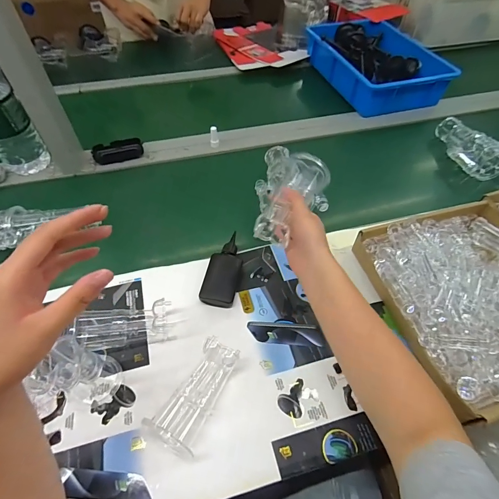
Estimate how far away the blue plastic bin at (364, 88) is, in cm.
93.8
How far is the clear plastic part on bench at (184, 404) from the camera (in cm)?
40.6
